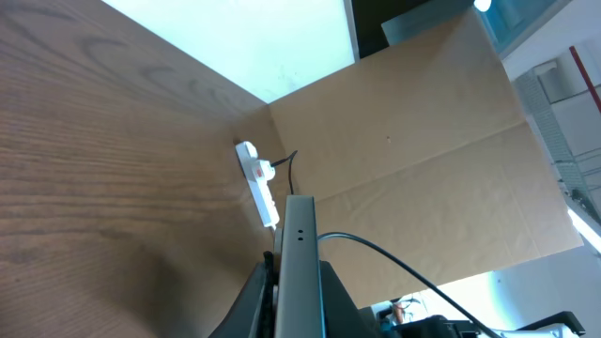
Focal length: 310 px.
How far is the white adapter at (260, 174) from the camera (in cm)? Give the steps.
True span: about 20.6 cm
Edges: (248, 142), (278, 221)
Apparent span = sqrt((278 - 248)^2 + (221 - 142)^2) = 85 px
Depth = focal length * true span / apparent span = 310 * 20.6 / 85 = 75.1 cm
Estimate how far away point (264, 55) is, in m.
0.826
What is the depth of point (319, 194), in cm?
110.4
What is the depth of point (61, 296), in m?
0.259
